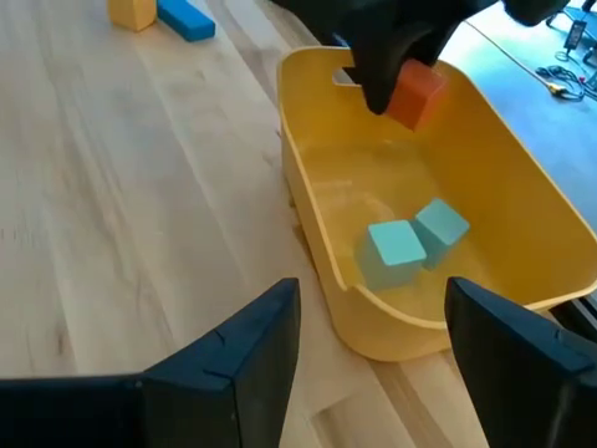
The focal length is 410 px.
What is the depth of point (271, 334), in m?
0.077
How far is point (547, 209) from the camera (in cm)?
24.4
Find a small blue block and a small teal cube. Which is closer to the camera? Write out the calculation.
Small blue block: at (200, 24), depth ≈ 38.0 cm
Small teal cube: at (391, 254), depth ≈ 24.0 cm
Depths: 24.0 < 38.0
Closer to the camera: small teal cube
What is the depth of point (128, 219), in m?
0.250
